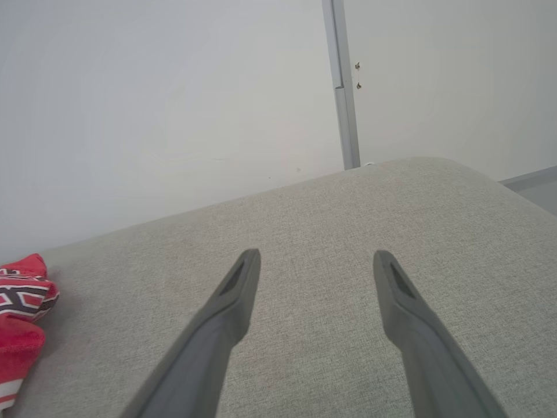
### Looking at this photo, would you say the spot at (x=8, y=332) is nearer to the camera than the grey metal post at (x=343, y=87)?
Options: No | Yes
Yes

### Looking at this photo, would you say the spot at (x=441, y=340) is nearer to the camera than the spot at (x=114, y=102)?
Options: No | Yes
Yes

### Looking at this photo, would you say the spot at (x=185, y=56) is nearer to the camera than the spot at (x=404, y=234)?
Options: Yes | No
No

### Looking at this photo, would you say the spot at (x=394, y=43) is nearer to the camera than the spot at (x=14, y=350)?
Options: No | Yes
No

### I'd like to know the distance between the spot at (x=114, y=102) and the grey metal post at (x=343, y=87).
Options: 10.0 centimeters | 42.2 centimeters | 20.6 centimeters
42.2 centimeters

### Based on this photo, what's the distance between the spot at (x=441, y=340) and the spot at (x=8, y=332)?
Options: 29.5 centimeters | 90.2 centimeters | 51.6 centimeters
29.5 centimeters

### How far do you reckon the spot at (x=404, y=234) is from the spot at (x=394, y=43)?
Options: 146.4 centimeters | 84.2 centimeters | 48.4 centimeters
48.4 centimeters

